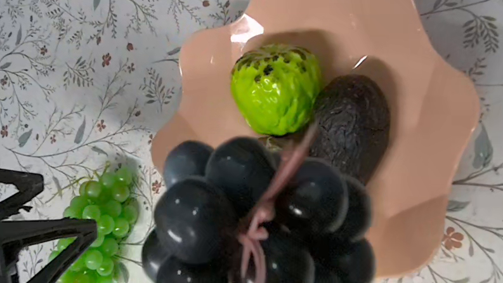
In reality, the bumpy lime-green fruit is 70mm wide.
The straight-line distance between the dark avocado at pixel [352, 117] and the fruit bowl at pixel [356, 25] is 82mm.
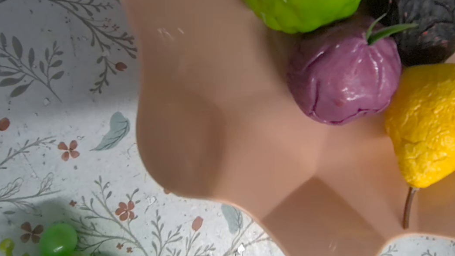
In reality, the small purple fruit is 53mm wide.
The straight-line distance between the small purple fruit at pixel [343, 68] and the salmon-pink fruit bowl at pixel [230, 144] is 67mm.
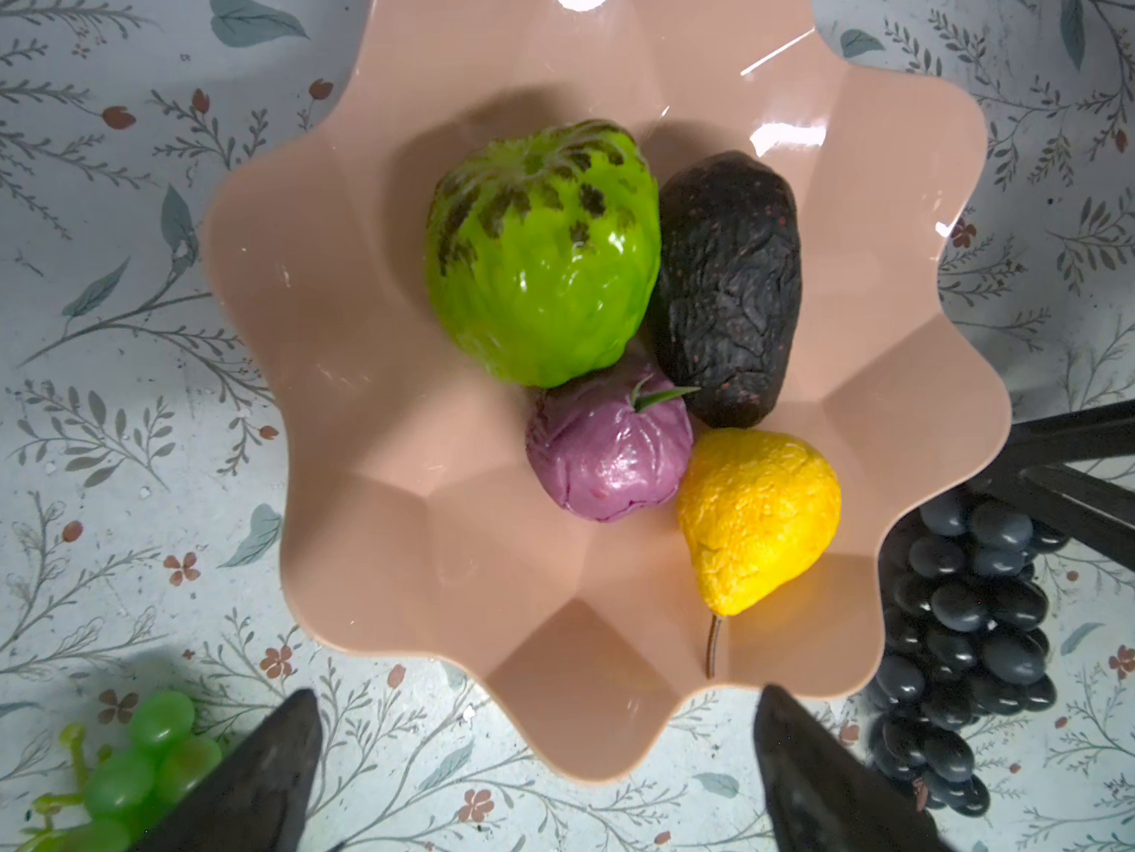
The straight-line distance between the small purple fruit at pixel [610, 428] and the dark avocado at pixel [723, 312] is 52mm.
